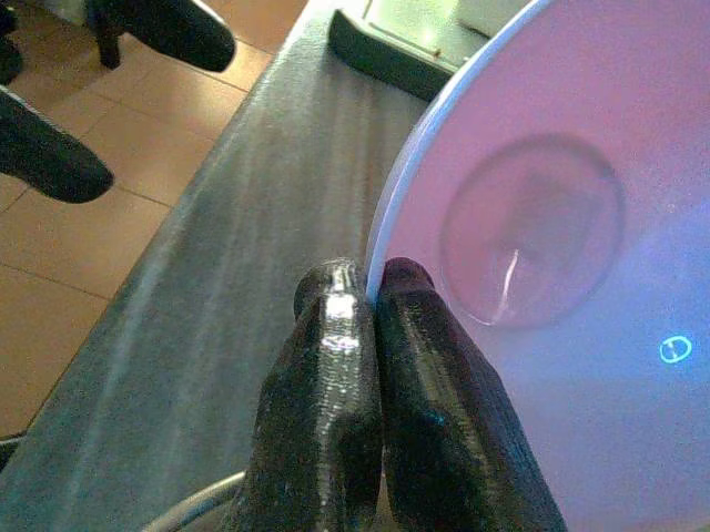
The offset in depth of the point at (658, 255) relative to the point at (401, 460) is eight centimetres.
From the camera, the point at (220, 258) is more distant than the point at (102, 429) by four centimetres.
How much farther the point at (188, 212) is than the point at (690, 162) from the camera: three centimetres.
Looking through the camera, the point at (267, 419) is about six centimetres away.
Taking depth into account, the point at (690, 162) and the point at (188, 212) are seventeen centimetres apart.
